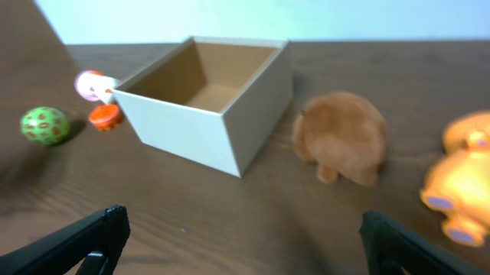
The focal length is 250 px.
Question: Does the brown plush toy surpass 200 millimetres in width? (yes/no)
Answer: no

